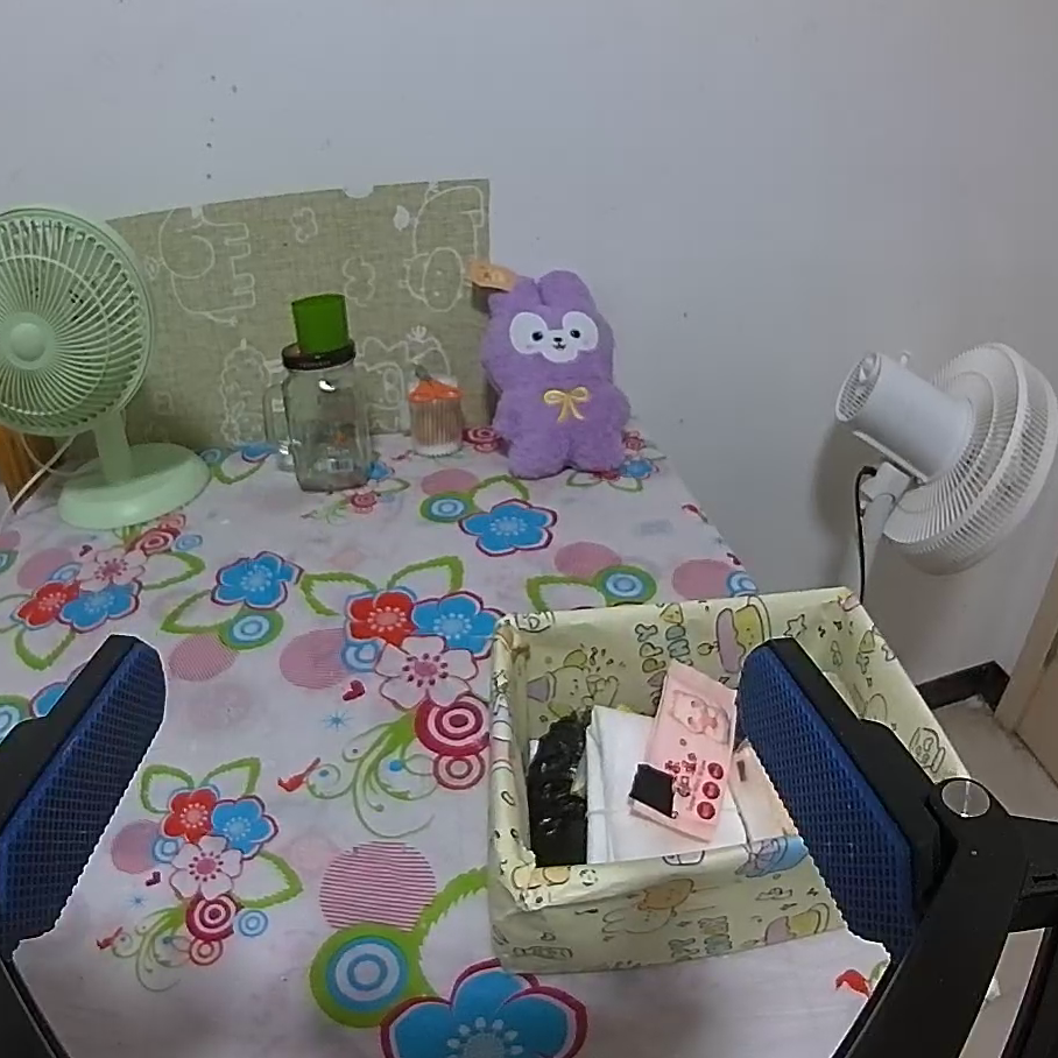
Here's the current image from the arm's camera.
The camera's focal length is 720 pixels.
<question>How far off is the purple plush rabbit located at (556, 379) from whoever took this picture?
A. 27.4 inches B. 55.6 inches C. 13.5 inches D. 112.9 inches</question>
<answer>A.</answer>
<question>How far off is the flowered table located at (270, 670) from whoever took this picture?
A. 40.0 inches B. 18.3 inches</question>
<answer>B.</answer>
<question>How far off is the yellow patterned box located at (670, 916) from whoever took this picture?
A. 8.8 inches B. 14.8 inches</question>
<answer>A.</answer>
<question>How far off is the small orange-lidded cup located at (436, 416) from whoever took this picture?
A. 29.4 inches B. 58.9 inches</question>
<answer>A.</answer>
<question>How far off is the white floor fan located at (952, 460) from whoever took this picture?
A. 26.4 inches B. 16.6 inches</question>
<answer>A.</answer>
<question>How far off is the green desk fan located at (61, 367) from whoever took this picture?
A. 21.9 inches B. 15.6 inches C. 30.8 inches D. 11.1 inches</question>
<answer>A.</answer>
